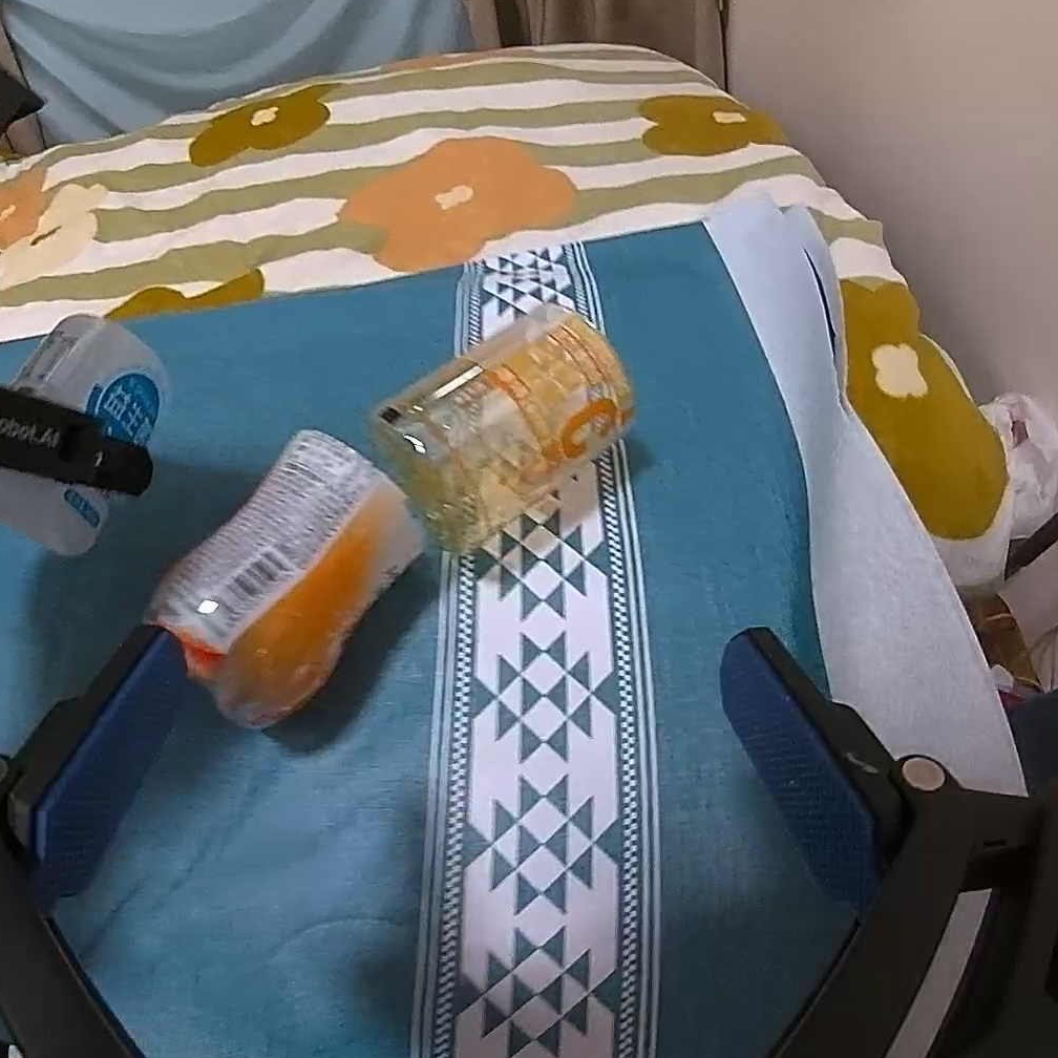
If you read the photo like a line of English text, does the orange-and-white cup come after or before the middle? Before
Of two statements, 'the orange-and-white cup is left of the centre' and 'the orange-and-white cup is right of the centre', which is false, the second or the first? The second
